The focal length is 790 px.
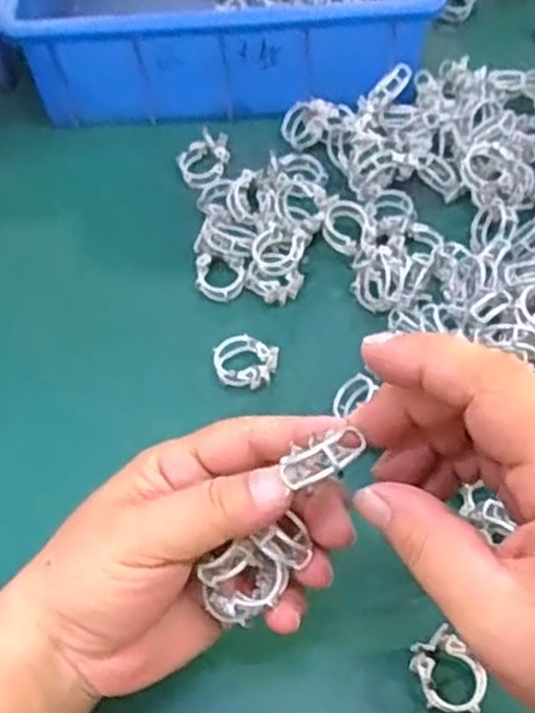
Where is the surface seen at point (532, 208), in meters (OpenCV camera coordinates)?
(0.138, -0.076, 0.420)

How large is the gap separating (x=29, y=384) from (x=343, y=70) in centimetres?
24.5

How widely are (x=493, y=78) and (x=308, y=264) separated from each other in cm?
14.7

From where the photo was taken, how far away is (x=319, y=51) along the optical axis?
0.45 m

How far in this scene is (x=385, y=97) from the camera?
45.4 centimetres

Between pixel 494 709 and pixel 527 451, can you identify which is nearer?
pixel 527 451

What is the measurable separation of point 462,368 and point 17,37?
0.34m

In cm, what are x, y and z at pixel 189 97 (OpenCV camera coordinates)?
(-4.6, -15.1, 48.3)

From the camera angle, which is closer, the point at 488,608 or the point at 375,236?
the point at 488,608

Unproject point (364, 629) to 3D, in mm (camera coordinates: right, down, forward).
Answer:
(39, 110, 310)

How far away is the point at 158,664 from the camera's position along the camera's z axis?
27.2 cm

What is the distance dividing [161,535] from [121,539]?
0.01m

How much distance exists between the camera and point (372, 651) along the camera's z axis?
30.8 centimetres

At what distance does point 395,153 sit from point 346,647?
264 mm

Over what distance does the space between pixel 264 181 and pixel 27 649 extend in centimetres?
28.2

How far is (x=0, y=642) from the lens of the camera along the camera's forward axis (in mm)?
254

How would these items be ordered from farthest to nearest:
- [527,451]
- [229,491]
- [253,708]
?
[253,708] → [229,491] → [527,451]

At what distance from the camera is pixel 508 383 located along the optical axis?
0.653 feet

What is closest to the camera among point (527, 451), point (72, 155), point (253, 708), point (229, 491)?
point (527, 451)

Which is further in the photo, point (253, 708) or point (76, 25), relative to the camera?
point (76, 25)

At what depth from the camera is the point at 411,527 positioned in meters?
0.22

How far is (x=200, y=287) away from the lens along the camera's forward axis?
417 mm

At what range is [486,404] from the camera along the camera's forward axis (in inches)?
7.89
